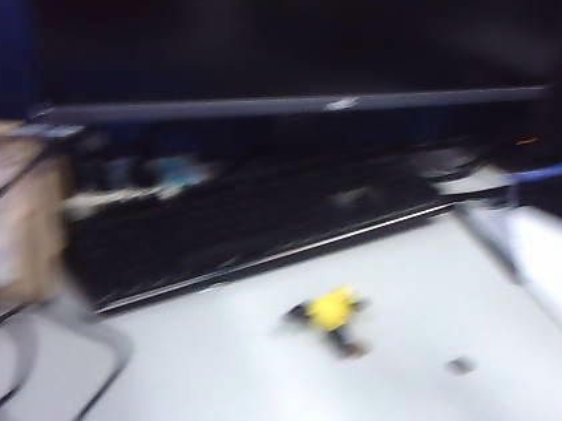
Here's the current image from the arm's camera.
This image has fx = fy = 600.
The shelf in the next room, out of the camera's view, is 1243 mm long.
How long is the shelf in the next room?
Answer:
1243 mm
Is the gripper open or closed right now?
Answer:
I can't tell, because no gripper fingers are clearly visible in the photo.
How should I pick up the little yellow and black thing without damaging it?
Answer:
Gently, by its yellow middle
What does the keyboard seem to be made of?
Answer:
It looks like it's made of dark plastic.
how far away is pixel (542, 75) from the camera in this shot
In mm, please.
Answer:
About 742 mm
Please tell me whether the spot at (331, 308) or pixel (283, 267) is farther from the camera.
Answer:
Pixel (283, 267)
